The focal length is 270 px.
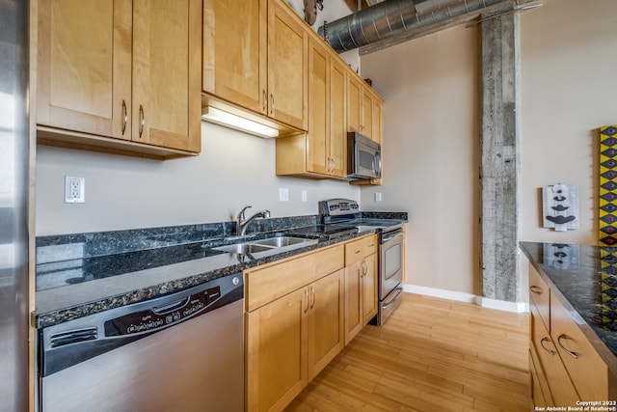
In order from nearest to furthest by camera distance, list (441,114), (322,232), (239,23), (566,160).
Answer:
(239,23), (322,232), (566,160), (441,114)

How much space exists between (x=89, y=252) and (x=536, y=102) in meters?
3.78

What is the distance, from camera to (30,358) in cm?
61

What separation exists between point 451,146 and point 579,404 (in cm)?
289

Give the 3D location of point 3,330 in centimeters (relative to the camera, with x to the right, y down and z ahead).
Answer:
(-62, 25, 55)

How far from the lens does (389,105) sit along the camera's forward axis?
11.5 ft

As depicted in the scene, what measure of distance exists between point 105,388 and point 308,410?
116 centimetres

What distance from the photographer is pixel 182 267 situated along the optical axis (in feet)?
3.29

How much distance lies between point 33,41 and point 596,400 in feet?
4.74

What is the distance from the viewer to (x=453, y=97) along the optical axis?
3133mm

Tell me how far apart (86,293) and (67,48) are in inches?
30.7

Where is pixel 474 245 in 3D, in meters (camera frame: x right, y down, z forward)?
(1.84, 0.44, 3.04)

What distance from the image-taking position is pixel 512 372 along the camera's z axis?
1.84 metres

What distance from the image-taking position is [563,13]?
8.63 feet

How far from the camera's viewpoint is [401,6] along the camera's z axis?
2531 millimetres

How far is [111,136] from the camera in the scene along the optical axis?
1.01m

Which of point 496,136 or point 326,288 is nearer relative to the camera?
point 326,288

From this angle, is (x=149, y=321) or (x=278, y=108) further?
(x=278, y=108)

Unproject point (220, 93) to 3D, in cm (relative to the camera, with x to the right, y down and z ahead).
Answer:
(-45, -57, 138)

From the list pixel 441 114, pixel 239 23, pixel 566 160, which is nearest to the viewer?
pixel 239 23

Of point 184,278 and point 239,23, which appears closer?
point 184,278

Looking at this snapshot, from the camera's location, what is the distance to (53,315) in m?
0.62

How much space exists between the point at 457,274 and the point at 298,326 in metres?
2.43
